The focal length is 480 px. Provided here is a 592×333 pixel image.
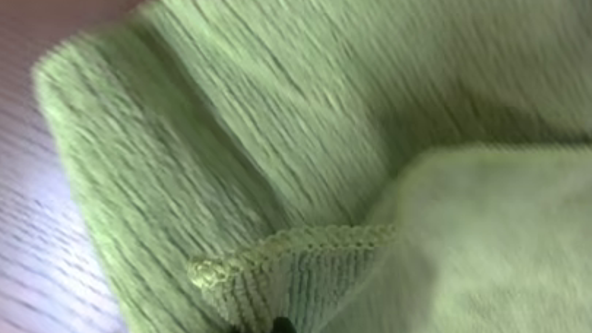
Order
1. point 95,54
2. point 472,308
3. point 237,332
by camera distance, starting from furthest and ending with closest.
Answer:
point 472,308, point 95,54, point 237,332

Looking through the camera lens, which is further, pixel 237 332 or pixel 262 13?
pixel 262 13

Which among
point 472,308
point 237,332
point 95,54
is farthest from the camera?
point 472,308

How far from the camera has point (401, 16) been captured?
6.65 inches

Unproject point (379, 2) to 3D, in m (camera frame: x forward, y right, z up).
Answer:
(0.168, 0.028, 0.056)

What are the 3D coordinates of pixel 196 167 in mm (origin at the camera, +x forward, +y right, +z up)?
(165, -35, 0)

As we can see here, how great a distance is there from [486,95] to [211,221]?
107 millimetres

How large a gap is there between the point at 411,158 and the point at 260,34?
0.071 metres

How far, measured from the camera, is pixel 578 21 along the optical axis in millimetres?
171

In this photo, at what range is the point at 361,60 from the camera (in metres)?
0.171

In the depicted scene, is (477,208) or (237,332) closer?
(237,332)

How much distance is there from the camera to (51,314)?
0.614 feet

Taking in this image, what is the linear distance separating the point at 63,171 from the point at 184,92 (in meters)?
0.058

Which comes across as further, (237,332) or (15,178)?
(15,178)

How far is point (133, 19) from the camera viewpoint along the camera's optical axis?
0.165 metres

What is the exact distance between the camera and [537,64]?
6.83 inches

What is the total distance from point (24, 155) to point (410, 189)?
0.480 feet

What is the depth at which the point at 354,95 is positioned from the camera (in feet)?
0.565

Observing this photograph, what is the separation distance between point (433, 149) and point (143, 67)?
0.108 meters

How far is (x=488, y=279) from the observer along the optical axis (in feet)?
0.605

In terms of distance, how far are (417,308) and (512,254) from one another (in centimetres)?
4.0

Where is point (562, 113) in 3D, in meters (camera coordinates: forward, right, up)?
(0.176, 0.093, 0.019)

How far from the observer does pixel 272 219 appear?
0.171 metres
